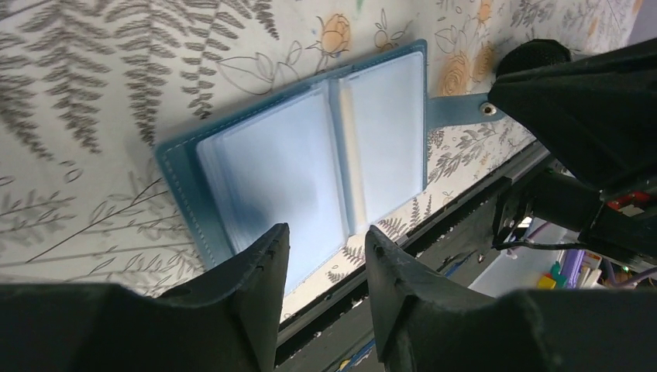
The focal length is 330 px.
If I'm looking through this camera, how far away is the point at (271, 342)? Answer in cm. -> Roughly 10.1cm from the viewpoint.
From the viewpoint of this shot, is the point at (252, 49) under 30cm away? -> Yes.
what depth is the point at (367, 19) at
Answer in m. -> Around 0.167m.
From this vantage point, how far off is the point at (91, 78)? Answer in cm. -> It's 10.3cm away.
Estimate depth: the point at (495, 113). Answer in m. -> 0.205m from the camera.
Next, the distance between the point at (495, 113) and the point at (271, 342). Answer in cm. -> About 18.5cm.
